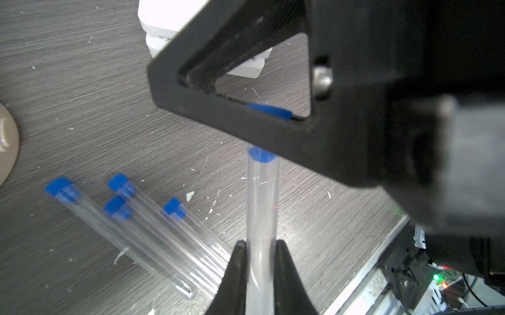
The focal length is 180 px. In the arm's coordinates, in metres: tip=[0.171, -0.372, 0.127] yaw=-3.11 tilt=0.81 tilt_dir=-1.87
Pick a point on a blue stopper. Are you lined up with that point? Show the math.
Blue stopper: pixel (120, 184)
Spot straight below the gripper: (223, 229)
Gap right in the image ≈ -0.103 m
Gap up in the image ≈ 0.042 m
Image right, in the arm's axes = (cos(yaw), sin(yaw)) = (cos(-3.11), sin(-3.11)) = (-1.000, -0.032)
Image up, in the arm's axes = (-sin(yaw), cos(yaw)) = (0.032, -1.000)
Move = gap right × image right + gap up × image up = -0.103 × (-1.000, -0.032) + 0.042 × (0.032, -1.000) = (0.104, -0.039) m
New position = tip + move = (0.171, -0.372) + (0.104, -0.039) = (0.275, -0.411) m
Distance to move = √(0.104² + (-0.039)²) = 0.111 m
Lined up (within 0.02 m)? 0.111 ≥ 0.02, so no
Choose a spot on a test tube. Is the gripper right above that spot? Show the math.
Test tube: pixel (60, 188)
Spot straight below the gripper: (223, 229)
Gap right in the image ≈ -0.148 m
Gap up in the image ≈ 0.038 m
Image right, in the arm's axes = (cos(yaw), sin(yaw)) = (cos(-3.11), sin(-3.11)) = (-1.000, -0.032)
Image up, in the arm's axes = (-sin(yaw), cos(yaw)) = (0.032, -1.000)
Move = gap right × image right + gap up × image up = -0.148 × (-1.000, -0.032) + 0.038 × (0.032, -1.000) = (0.149, -0.033) m
New position = tip + move = (0.171, -0.372) + (0.149, -0.033) = (0.320, -0.405) m
Distance to move = √(0.149² + (-0.033)²) = 0.153 m
Lined up (within 0.02 m)? 0.153 ≥ 0.02, so no
